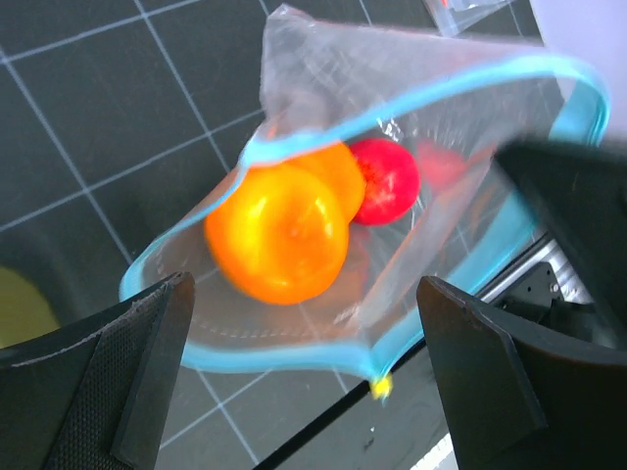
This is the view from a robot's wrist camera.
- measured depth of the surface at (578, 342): 8.1 centimeters.
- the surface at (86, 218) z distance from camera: 30.3 centimeters.
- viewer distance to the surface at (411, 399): 42.1 centimeters.
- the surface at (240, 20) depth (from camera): 34.7 centimeters.
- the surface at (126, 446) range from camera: 9.5 centimeters.
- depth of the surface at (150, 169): 32.0 centimeters.
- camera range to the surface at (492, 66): 11.5 centimeters.
